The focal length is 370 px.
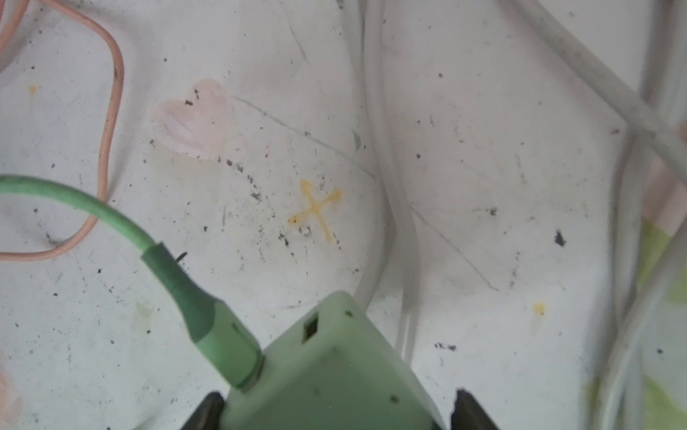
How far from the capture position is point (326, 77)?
0.15 m

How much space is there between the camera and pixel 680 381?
0.14 m

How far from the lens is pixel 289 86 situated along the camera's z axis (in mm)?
155

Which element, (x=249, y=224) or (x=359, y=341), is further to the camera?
(x=249, y=224)

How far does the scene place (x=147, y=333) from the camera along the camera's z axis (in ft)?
0.57

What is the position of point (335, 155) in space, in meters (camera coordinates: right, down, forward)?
(-0.003, -0.023, 0.154)

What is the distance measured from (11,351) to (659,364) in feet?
0.95

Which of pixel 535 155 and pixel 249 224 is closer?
pixel 535 155

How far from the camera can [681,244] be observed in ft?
0.40

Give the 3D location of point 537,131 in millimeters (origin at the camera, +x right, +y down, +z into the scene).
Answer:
(73, -30, 140)

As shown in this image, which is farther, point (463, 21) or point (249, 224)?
point (249, 224)

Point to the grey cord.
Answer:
(681,136)

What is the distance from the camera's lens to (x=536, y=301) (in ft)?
0.48

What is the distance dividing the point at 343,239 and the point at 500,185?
65 mm

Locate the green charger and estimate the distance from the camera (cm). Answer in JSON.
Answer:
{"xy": [330, 365], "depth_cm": 8.2}

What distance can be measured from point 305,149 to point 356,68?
0.04 m

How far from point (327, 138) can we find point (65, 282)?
144 millimetres

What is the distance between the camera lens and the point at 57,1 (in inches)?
6.43

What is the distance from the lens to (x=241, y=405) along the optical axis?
0.08 meters
